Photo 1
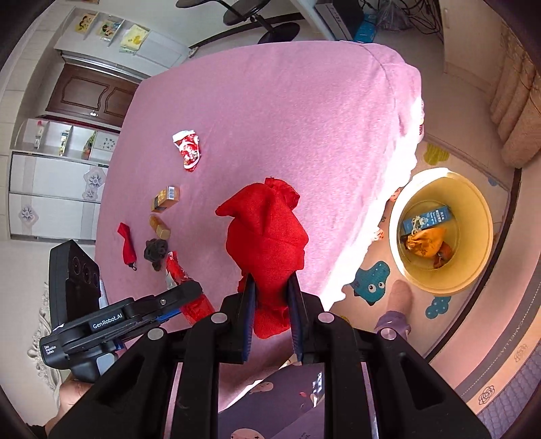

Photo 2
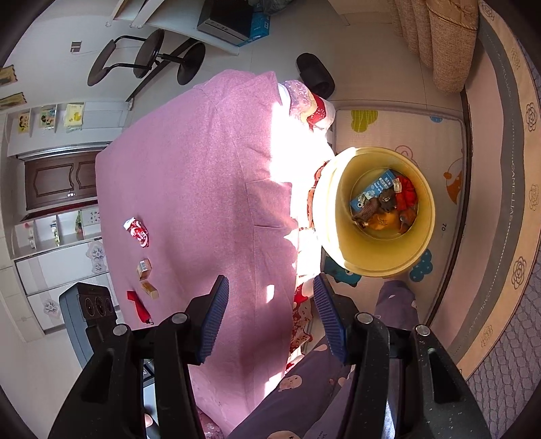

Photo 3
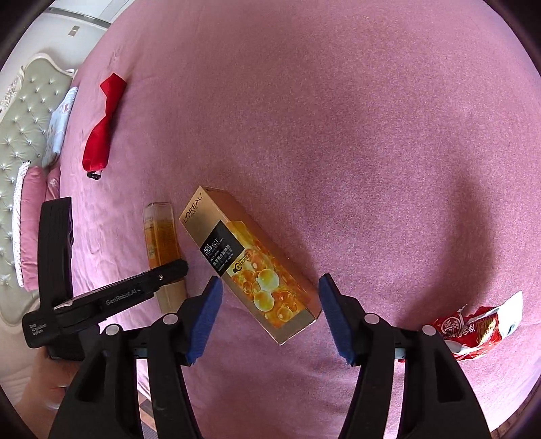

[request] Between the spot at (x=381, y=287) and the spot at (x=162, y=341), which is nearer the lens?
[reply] spot at (x=162, y=341)
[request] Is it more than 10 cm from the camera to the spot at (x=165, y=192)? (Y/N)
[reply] Y.
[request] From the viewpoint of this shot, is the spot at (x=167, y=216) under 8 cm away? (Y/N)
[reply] N.
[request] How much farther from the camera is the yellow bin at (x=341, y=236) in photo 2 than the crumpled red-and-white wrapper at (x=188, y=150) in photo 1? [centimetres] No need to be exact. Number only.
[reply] 12
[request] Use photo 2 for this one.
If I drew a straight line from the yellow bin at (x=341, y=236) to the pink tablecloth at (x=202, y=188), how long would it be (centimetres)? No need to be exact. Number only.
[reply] 38
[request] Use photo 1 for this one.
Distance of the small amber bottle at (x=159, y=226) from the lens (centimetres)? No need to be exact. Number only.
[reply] 51
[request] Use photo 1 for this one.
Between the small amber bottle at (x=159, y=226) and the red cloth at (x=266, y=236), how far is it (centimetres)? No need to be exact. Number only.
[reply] 50
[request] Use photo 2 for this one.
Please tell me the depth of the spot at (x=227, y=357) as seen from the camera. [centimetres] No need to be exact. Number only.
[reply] 41
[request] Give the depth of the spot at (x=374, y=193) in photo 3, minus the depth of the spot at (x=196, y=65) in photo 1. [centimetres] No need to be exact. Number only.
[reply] -44
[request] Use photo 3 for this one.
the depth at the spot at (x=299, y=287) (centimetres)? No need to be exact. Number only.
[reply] 13
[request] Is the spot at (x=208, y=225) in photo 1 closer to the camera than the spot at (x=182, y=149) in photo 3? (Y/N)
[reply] N.
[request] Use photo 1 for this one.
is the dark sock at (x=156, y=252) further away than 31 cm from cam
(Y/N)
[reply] Y.
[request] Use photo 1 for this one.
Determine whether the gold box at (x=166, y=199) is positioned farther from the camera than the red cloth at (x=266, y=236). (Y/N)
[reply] Y.
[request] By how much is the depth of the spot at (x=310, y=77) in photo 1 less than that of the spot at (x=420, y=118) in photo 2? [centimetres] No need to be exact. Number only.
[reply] 19
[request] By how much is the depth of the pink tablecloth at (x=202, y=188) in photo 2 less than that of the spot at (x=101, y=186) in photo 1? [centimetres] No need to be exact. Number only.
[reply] 178
